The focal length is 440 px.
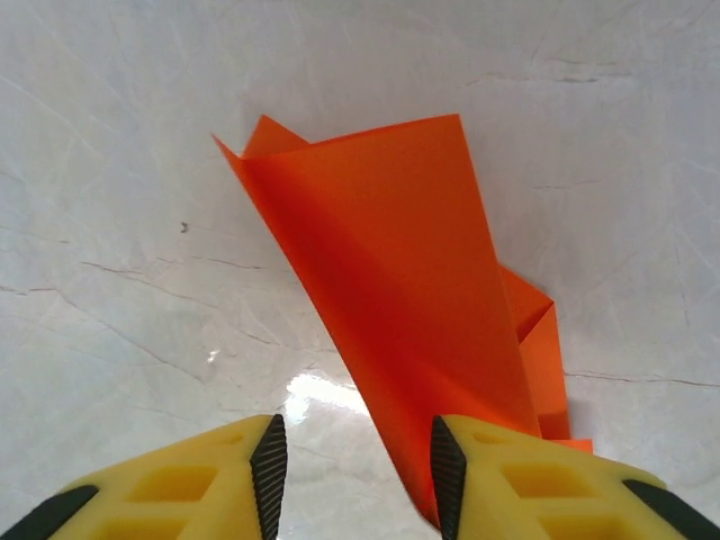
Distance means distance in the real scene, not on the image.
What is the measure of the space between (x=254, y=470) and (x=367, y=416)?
72 millimetres

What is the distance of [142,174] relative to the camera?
5.36 inches

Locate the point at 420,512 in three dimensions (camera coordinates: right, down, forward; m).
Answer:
(0.022, 0.080, 0.146)

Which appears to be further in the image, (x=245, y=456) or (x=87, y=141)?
(x=87, y=141)

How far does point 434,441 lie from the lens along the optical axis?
95mm

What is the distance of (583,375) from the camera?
0.127 m

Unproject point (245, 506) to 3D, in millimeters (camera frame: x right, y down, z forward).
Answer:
(-17, 37, 68)

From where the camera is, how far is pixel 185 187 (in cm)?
13.5

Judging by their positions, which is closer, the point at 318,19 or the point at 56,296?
the point at 318,19

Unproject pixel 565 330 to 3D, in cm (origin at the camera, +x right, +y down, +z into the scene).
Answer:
(6.0, 1.7, 12.5)

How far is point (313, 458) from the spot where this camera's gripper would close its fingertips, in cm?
6.3

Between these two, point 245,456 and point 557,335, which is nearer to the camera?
point 245,456

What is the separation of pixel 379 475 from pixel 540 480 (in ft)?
0.270

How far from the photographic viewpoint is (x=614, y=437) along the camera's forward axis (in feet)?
0.425

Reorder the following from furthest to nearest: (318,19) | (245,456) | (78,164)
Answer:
(78,164)
(318,19)
(245,456)

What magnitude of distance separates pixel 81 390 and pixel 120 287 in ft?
0.146

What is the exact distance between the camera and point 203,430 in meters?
0.152

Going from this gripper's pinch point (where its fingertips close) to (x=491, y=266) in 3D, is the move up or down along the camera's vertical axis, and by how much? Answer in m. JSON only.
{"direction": "up", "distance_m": 0.037}

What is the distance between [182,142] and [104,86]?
1.17 inches

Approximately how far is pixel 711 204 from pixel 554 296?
4.5cm

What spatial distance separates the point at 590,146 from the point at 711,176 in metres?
0.031

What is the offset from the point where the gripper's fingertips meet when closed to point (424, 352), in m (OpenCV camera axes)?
(0.021, -0.011, 0.041)

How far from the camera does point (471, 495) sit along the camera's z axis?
0.069 m

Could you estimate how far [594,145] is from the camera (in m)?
0.114

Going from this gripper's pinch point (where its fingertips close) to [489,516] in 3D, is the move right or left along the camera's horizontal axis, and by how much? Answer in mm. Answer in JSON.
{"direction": "right", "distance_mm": 18}

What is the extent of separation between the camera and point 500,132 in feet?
0.385

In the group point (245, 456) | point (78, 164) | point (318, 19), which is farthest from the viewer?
point (78, 164)
